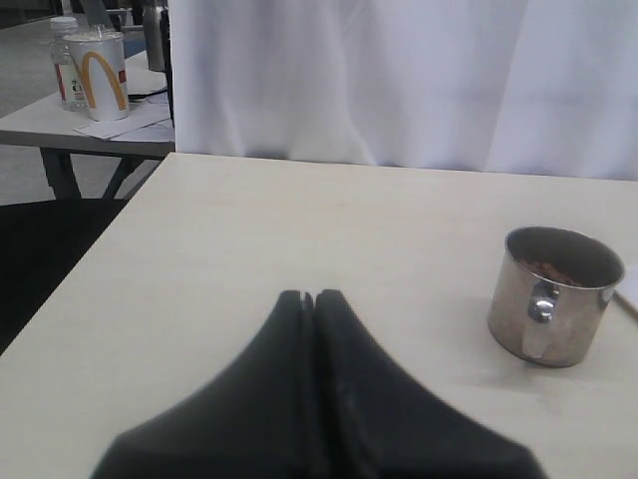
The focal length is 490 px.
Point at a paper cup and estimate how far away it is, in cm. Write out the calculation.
Position in the image: (101, 73)
Opposite edges: (92, 29), (110, 120)
Size in pixels = √((110 − 92)² + (120 − 29)²) = 93 px
Real size ≈ 15.2 cm
Distance from the camera = focal length × real size / size in pixels = 490 × 15.2 / 93 = 80.1 cm
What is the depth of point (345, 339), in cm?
9.1
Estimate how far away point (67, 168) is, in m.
0.866
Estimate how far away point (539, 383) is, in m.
0.359
